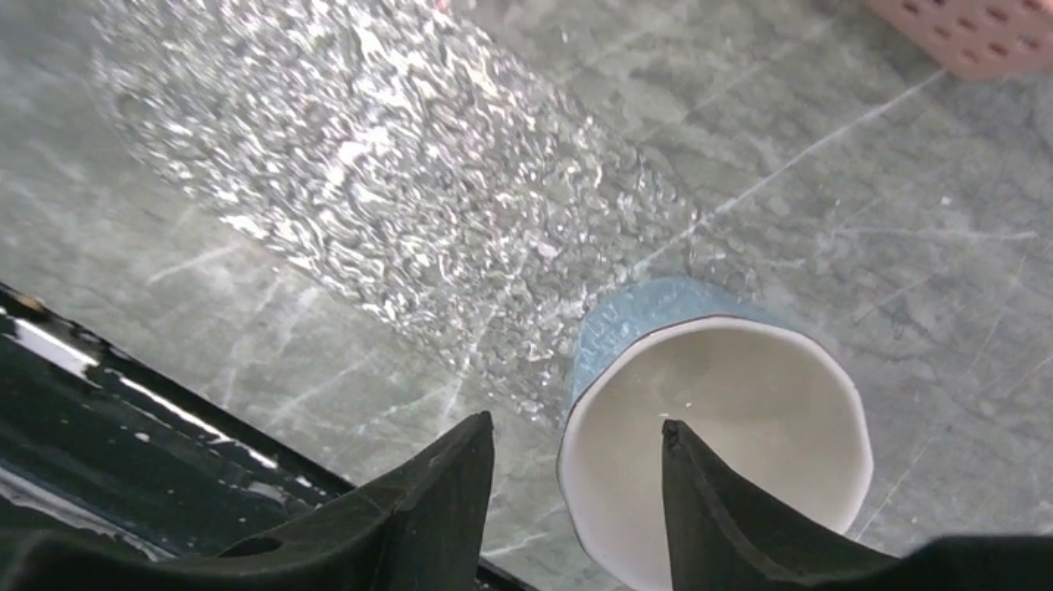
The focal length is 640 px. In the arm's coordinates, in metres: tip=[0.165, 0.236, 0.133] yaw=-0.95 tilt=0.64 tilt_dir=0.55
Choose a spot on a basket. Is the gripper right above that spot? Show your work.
Basket: at (991, 37)
Spot straight below the gripper: (573, 415)
Offset right in the image: about 0.142 m
Offset up in the image: about 0.106 m
Image right, in the arm's axes = (cos(yaw), sin(yaw)) = (cos(-0.95), sin(-0.95)) = (0.582, -0.813)
Image up, in the arm's axes = (-sin(yaw), cos(yaw)) = (0.813, 0.582)
Move = offset right * image right + offset up * image up = 0.142 * (0.582, -0.813) + 0.106 * (0.813, 0.582) = (0.169, -0.054) m
Target = tip + move = (0.165, 0.236) + (0.169, -0.054) = (0.334, 0.182) m
Distance to move = sqrt(0.169^2 + (-0.054)^2) = 0.177 m
Lined up (within 0.02 m)? 0.177 >= 0.02, so no
